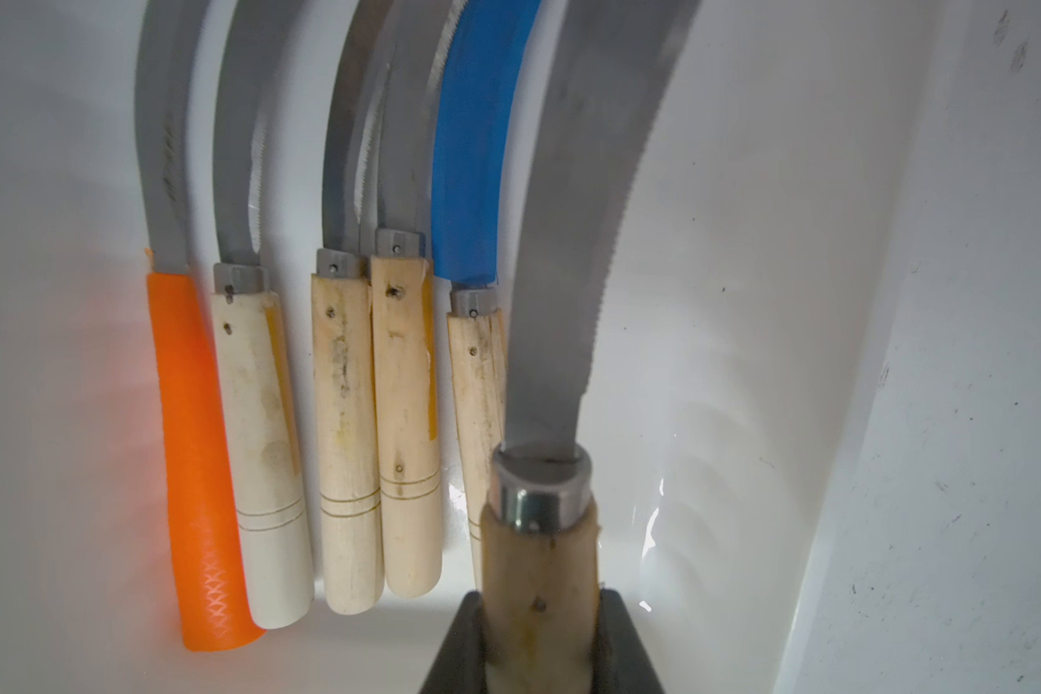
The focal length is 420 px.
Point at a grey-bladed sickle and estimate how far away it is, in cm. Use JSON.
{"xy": [176, 9], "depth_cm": 13.8}
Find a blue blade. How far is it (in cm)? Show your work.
Position in the image: (481, 64)
Endpoints: (437, 121), (506, 133)
Apparent span = sqrt((506 - 437)^2 + (133 - 121)^2) = 70 px
Actual span ≈ 2.4 cm
Depth = focal length * actual span / apparent span = 420 * 2.4 / 70 = 14.4 cm
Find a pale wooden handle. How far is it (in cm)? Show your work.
Position in the image: (247, 326)
Endpoints: (243, 294), (285, 625)
Apparent span = sqrt((285 - 243)^2 + (625 - 294)^2) = 334 px
Actual span ≈ 13.4 cm
Depth = focal length * actual span / apparent span = 420 * 13.4 / 334 = 16.9 cm
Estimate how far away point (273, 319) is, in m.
0.159
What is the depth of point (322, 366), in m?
0.160
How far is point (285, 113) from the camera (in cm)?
15.1
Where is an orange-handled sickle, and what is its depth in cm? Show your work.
Position in the image: (206, 552)
Endpoints: (158, 273), (225, 649)
Apparent span = sqrt((225 - 158)^2 + (649 - 273)^2) = 382 px
Actual span ≈ 14.8 cm
Depth = focal length * actual span / apparent span = 420 * 14.8 / 382 = 16.3 cm
